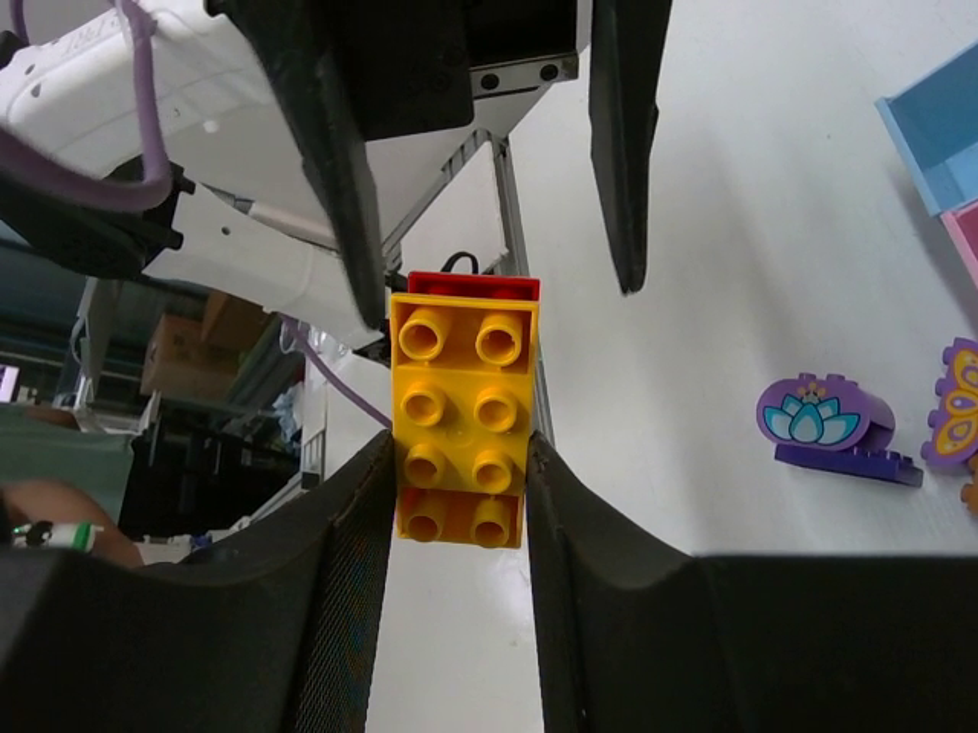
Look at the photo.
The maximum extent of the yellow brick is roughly 6.4cm.
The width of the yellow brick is 3.1cm.
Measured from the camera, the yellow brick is 13.2cm away.
